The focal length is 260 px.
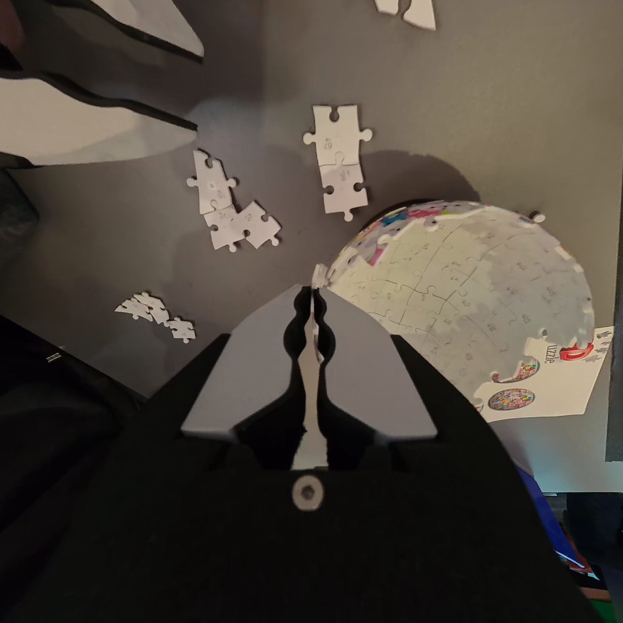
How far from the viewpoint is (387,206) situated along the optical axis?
17.4cm

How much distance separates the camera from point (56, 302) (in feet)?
0.969

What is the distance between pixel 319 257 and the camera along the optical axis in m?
0.209

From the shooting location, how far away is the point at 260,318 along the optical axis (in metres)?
0.101

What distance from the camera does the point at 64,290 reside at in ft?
0.920

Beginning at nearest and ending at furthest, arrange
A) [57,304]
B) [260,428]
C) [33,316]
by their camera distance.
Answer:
[260,428], [57,304], [33,316]

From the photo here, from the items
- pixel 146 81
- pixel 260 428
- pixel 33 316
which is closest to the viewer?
pixel 260 428

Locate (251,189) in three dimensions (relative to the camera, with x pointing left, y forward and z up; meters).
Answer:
(0.041, 0.180, 0.084)

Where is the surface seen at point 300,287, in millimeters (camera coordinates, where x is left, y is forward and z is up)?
(5, 122, 11)

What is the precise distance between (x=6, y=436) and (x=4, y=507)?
0.077m

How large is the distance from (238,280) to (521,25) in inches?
8.73

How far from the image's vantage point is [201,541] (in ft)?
0.141

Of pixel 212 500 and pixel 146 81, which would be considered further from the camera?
pixel 146 81

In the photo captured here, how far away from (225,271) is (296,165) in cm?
11.0

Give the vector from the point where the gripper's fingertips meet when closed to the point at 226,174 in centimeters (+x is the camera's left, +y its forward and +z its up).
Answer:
(5.6, 3.2, 8.1)

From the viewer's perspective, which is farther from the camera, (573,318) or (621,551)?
(621,551)

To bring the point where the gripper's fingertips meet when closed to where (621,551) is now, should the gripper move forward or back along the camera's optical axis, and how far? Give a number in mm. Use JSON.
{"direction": "forward", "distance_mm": 1180}

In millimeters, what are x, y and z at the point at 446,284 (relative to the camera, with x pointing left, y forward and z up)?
(-90, 175, 18)

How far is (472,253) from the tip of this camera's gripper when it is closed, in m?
0.097

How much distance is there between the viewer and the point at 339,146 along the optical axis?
0.153 metres

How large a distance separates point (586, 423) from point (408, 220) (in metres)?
0.386

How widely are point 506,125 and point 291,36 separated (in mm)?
118

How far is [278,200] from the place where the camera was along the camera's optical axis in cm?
18.2

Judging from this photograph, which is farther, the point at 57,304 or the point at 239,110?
the point at 57,304

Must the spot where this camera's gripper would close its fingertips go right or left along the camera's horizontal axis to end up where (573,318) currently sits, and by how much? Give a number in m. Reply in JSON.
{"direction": "right", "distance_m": 0.123}

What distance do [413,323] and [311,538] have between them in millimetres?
174

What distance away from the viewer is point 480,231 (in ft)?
0.440
